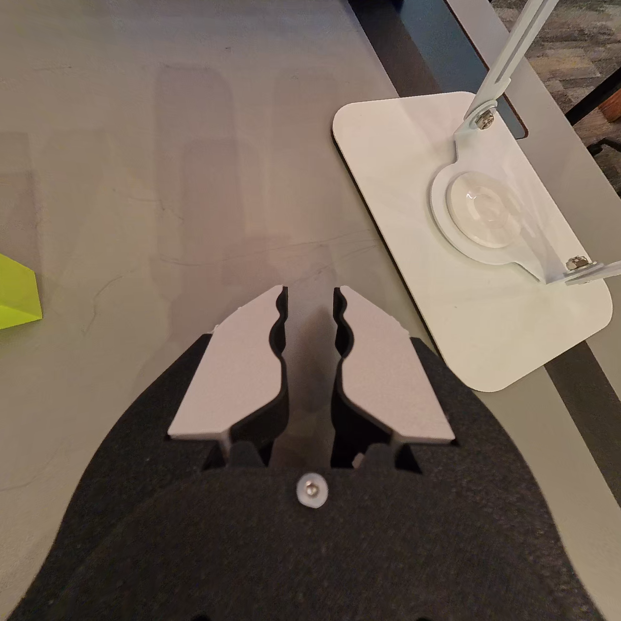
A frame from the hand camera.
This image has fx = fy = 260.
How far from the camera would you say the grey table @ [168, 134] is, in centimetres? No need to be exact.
Approx. 16 cm.
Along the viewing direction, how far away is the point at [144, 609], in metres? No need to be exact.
Approx. 0.04 m.
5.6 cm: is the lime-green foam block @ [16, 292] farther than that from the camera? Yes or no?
Yes.
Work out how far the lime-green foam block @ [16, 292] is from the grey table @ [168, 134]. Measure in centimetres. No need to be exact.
Approx. 12 cm.
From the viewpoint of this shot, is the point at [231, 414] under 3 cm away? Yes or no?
No.
